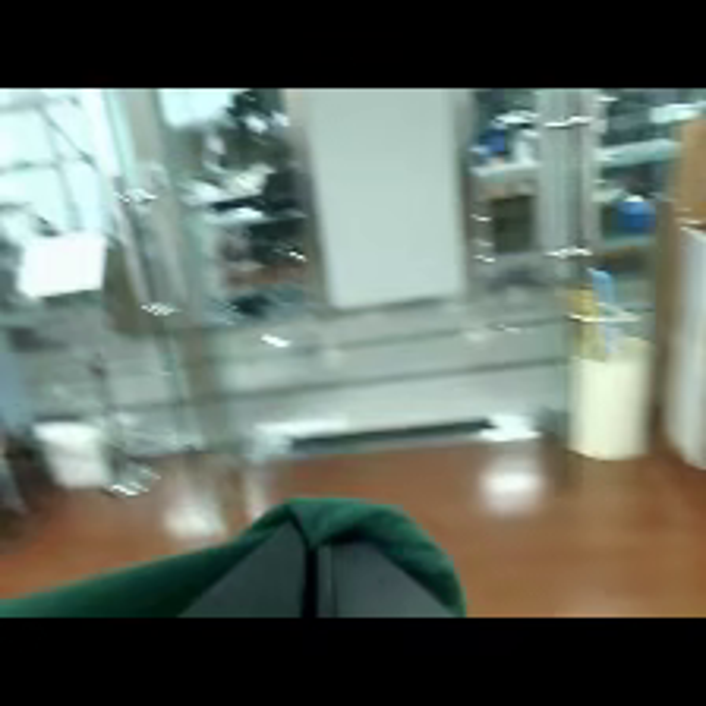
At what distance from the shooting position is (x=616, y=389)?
2.018 metres
